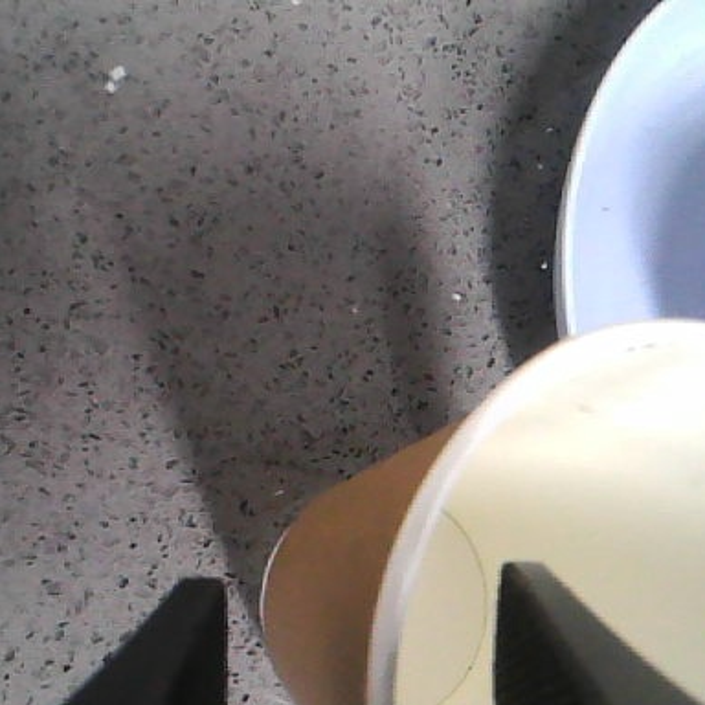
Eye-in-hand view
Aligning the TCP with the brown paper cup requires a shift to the left.
